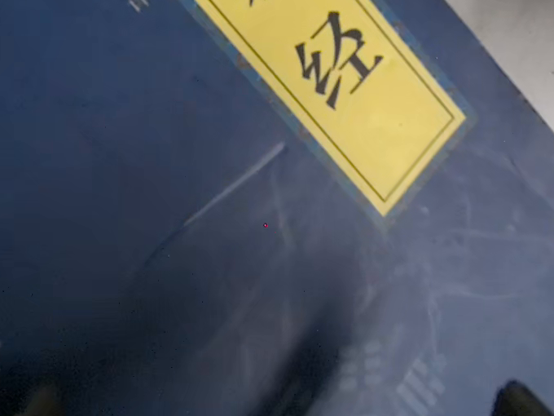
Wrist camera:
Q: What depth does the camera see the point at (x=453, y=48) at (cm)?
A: Around 12.7 centimetres.
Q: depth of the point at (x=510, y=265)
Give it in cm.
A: Around 13.6 centimetres.
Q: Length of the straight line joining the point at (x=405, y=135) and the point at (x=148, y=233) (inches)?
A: Around 2.4 inches.
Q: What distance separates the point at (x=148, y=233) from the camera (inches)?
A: Around 4.3 inches.
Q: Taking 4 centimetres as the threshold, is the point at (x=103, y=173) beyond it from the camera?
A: Yep.
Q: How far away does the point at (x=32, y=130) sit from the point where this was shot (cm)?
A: Around 9.9 centimetres.
